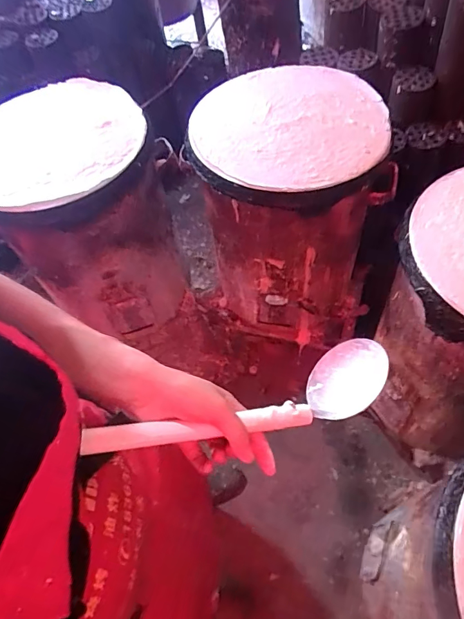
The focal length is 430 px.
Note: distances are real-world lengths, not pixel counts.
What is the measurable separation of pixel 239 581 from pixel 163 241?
89.8 cm

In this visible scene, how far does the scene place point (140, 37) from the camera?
56.46 inches

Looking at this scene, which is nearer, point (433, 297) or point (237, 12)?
point (433, 297)

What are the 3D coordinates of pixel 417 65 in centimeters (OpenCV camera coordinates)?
(42.9, -56.3, 99.3)

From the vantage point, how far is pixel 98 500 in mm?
393

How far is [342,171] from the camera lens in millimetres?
740

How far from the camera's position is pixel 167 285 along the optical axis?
1.109 metres

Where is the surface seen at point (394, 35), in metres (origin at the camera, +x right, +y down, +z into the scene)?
(0.372, -0.625, 0.986)

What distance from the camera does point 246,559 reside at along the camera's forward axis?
115.8 cm

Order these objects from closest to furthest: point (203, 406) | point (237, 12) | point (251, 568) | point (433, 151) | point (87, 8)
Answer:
point (203, 406) → point (433, 151) → point (251, 568) → point (87, 8) → point (237, 12)

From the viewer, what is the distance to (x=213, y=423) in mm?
380

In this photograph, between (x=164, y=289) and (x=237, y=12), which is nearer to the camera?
(x=164, y=289)

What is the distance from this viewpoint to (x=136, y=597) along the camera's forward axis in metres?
0.444

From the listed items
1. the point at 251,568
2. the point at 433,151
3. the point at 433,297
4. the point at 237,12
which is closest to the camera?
the point at 433,297

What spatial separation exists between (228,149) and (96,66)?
889 millimetres

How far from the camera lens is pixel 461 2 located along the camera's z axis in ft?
2.944

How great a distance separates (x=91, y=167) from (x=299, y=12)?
1.673 m

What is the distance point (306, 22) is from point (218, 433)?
85.49 inches

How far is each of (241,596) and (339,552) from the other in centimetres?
27.8

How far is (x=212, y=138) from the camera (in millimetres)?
803

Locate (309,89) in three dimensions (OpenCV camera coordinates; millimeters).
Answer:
(155, -440, 867)

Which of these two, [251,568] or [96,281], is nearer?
[96,281]

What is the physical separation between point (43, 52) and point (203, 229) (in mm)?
756
